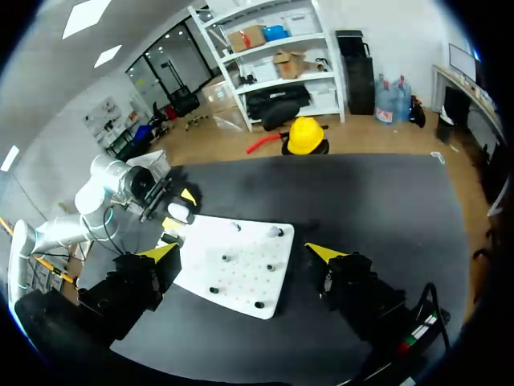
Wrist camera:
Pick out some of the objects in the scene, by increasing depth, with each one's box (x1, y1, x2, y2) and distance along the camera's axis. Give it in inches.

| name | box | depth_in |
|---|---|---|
| white perforated board | [174, 216, 294, 319] | 10.3 |
| white plastic bin | [126, 150, 170, 181] | 20.7 |
| yellow hard hat | [288, 117, 324, 155] | 36.5 |
| black cabinet | [344, 57, 375, 115] | 48.2 |
| cardboard box | [273, 50, 304, 79] | 49.2 |
| white metal shelf | [235, 72, 334, 95] | 53.3 |
| white plastic bin | [251, 57, 279, 83] | 56.7 |
| white plastic bin | [305, 80, 337, 108] | 58.1 |
| white metal shelf | [250, 105, 339, 124] | 67.4 |
| cardboard box | [202, 76, 236, 113] | 71.8 |
| black office chair | [169, 85, 208, 131] | 107.4 |
| black office chair | [148, 102, 169, 138] | 133.6 |

